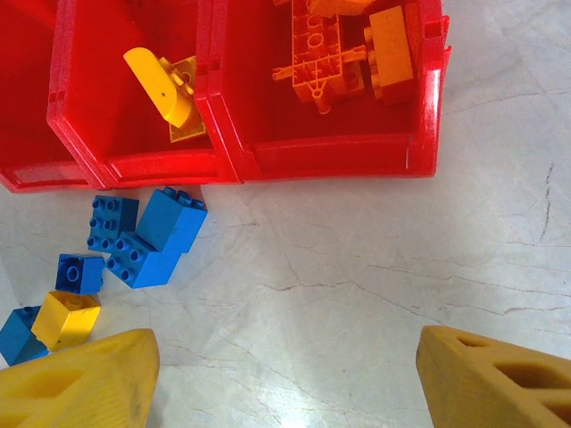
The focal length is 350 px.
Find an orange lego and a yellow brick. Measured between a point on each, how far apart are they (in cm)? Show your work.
Orange lego: pixel (385, 36), depth: about 20.9 cm
Yellow brick: pixel (68, 316), depth: about 28.4 cm
Gap across the image: about 30.4 cm
Depth gap = 28.4 - 20.9 = 7.5 cm
Total distance = sqrt(gap across the image^2 + depth gap^2) = sqrt(30.4^2 + 7.5^2) = 31.3 cm
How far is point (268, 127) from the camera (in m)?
0.247
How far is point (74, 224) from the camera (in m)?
0.334
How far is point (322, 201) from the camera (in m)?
0.250
